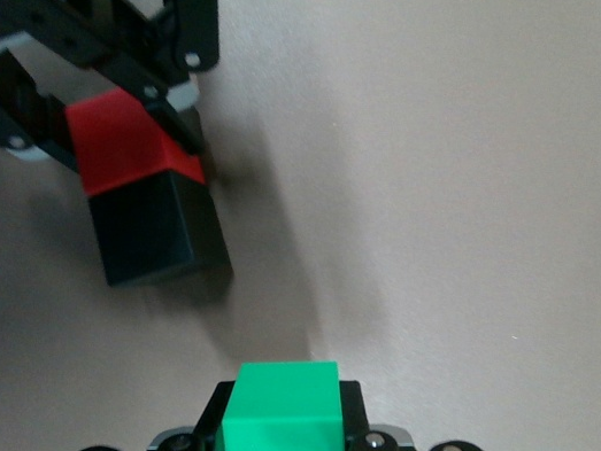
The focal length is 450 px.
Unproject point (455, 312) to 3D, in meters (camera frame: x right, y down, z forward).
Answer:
(0.073, 0.041, 0.205)

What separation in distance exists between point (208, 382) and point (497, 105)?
0.613 ft

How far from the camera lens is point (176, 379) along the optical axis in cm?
20.1

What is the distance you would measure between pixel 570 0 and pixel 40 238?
10.72 inches

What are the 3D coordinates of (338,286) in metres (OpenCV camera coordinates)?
(0.018, 0.028, 0.204)

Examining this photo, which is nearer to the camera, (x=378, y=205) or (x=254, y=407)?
(x=254, y=407)

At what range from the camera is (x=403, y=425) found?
0.665ft

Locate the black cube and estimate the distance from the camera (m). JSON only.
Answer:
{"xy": [160, 235], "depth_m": 0.160}

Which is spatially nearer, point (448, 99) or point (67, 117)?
point (67, 117)

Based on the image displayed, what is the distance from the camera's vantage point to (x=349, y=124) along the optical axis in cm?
20.8

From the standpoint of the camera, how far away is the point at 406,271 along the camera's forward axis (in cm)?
20.6

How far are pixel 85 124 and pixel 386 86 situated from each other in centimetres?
12.9

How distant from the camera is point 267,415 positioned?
122 millimetres

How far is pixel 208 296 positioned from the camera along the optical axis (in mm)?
203

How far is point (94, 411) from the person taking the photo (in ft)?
0.655

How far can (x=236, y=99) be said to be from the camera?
207 millimetres

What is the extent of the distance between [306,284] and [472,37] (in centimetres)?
14.1

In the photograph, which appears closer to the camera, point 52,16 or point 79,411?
point 52,16

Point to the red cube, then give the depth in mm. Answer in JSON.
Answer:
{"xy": [122, 137], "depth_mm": 164}

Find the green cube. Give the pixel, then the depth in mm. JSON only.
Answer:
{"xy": [280, 430], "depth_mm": 120}
